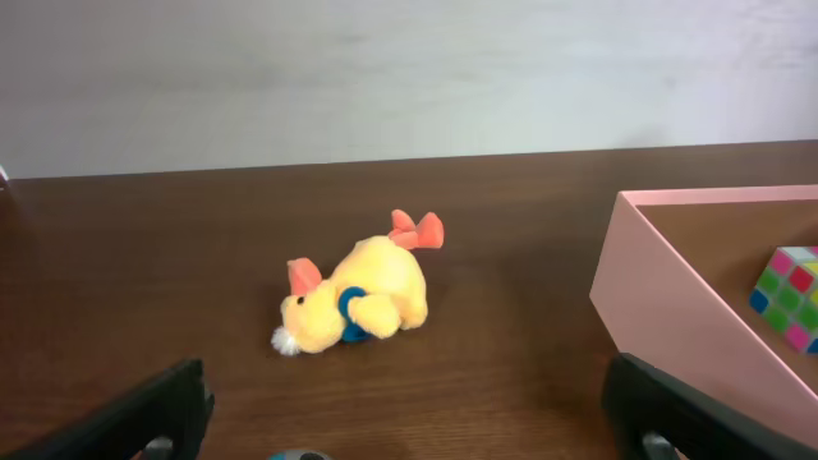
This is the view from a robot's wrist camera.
Is it left or right that the colour cube located at (785, 293) needs to move in order to be horizontally centred in the image? Answer: left
What horizontal direction, left or right, takes the colour cube located at (785, 293) to the yellow plush duck in this picture? Answer: left
